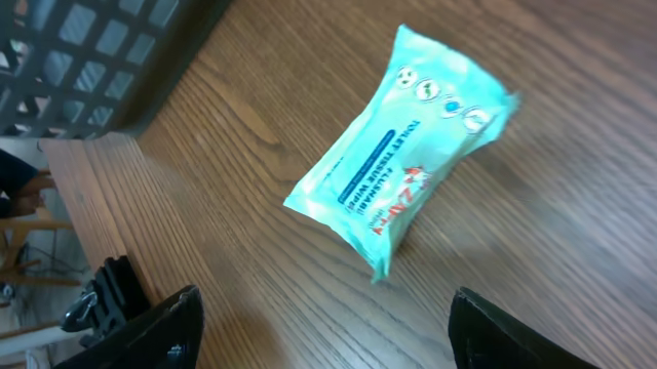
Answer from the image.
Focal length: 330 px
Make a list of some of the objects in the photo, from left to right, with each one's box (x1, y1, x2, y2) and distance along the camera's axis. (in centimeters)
1. gray plastic basket: [0, 0, 228, 138], 23.0 cm
2. light blue tissue packet: [284, 25, 518, 282], 17.2 cm

